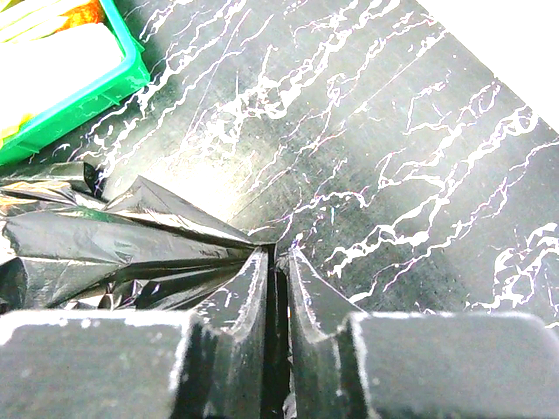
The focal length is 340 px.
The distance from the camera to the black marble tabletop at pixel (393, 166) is 0.384m.
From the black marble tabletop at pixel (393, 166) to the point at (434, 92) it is 0.096m.
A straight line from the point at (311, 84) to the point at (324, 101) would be 0.027m long.
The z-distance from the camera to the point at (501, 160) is 0.368m.
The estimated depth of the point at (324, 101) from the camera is 0.399m.
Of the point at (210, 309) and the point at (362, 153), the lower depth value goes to the point at (210, 309).
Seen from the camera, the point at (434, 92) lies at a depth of 0.383m.
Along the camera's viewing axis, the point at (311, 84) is 0.403m out.
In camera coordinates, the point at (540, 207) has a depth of 0.360m.
